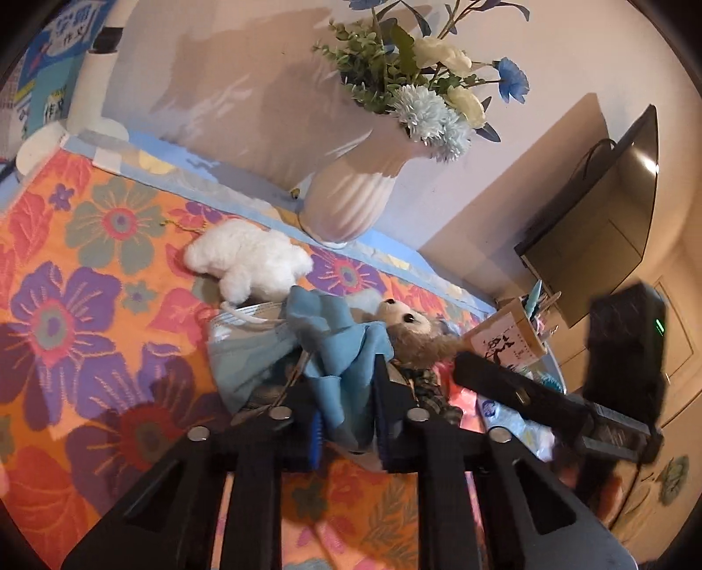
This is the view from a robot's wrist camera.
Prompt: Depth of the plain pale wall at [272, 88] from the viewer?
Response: Around 252 millimeters

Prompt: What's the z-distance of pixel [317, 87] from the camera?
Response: Around 263 millimeters

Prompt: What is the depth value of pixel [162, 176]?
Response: Around 214 millimeters

